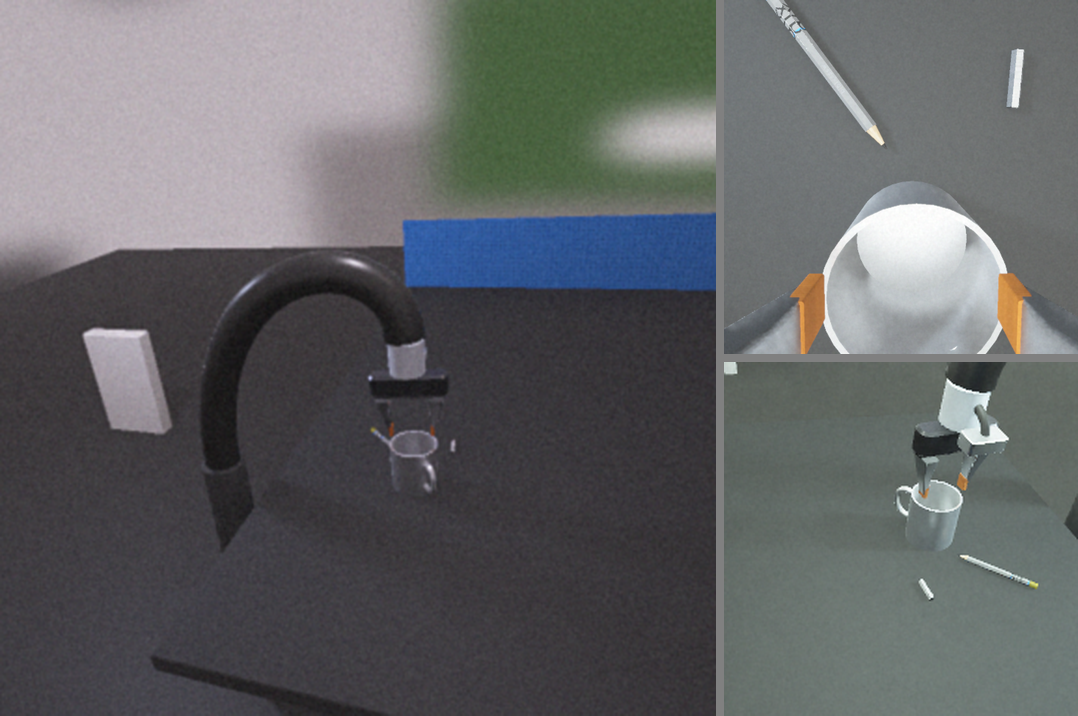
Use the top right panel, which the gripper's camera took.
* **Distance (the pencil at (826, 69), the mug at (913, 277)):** 0.16 m.
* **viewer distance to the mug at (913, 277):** 0.22 m.
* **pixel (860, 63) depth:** 0.21 m.
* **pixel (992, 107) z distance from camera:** 0.21 m.
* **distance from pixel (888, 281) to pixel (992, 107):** 0.15 m.
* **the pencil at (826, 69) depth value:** 0.20 m.
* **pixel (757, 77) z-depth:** 0.21 m.
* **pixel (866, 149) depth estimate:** 0.22 m.
